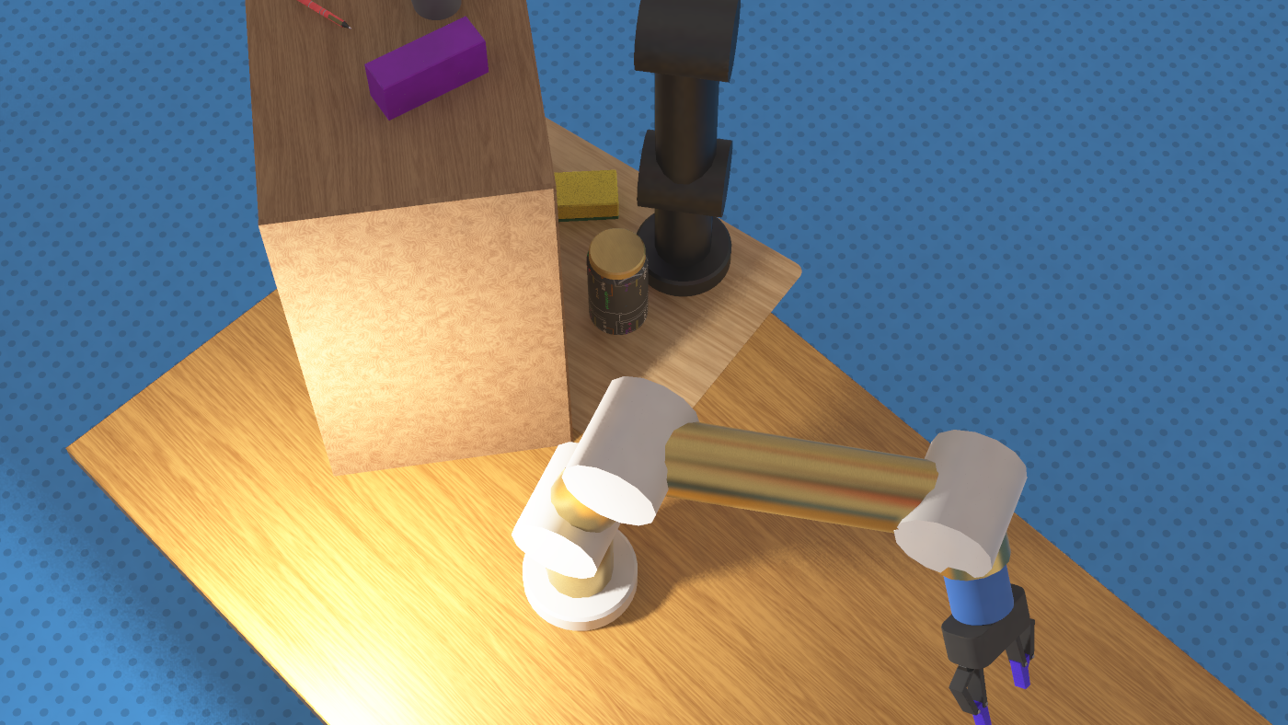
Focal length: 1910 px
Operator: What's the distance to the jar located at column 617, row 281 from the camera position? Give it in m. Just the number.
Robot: 2.45
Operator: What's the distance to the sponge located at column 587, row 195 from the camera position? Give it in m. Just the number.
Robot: 2.63
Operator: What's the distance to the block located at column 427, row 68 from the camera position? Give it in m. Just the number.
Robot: 2.01
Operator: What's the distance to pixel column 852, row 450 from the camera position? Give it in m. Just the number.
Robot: 2.02
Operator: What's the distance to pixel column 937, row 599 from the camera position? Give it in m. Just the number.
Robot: 2.36
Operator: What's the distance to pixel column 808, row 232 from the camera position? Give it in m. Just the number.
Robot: 3.46
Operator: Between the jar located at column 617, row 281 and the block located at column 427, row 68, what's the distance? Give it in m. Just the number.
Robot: 0.52
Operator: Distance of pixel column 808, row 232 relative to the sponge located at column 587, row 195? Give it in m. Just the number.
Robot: 0.91
